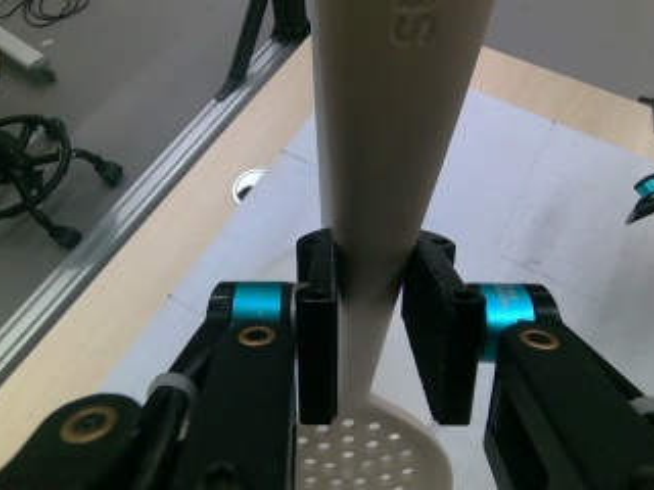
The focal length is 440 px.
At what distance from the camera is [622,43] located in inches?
56.00

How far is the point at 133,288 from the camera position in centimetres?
43.3

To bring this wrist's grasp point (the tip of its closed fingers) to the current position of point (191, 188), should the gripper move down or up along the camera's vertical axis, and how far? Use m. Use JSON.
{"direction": "up", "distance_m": 0.069}

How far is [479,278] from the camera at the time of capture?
0.430 meters

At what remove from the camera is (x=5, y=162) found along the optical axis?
1.126 m

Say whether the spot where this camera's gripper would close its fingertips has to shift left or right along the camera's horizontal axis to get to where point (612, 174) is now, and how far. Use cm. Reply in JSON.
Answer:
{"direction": "right", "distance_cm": 30.2}

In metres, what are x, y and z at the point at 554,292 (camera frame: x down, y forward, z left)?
(0.046, 0.421, -0.218)

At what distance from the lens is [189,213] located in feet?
1.566

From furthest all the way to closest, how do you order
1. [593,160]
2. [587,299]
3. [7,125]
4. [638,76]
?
[638,76], [7,125], [593,160], [587,299]

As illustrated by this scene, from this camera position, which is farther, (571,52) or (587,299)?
(571,52)

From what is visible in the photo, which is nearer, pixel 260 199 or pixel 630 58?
pixel 260 199

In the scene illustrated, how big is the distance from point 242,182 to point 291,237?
0.305ft

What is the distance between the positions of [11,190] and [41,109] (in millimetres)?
307

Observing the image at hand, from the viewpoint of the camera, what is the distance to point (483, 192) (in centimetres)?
47.3

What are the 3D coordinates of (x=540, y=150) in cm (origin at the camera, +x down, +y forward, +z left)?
(-10.7, 49.7, -24.1)

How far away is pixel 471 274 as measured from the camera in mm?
432

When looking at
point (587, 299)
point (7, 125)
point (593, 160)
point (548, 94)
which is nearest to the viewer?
point (587, 299)

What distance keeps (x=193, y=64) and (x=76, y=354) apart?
1.300 metres

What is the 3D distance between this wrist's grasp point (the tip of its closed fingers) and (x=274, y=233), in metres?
0.353

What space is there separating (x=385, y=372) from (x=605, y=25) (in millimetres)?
1632

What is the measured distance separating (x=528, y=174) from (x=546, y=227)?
2.61 inches

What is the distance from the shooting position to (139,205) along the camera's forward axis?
1.231 m

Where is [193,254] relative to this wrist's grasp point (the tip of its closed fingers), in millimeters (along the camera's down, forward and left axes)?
(3, 340, 148)

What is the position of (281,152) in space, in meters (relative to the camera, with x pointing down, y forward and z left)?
(-0.107, 0.510, 0.053)

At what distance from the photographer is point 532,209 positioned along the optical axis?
18.27 inches

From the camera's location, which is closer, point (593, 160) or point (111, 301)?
point (111, 301)

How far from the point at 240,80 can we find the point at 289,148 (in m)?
1.003
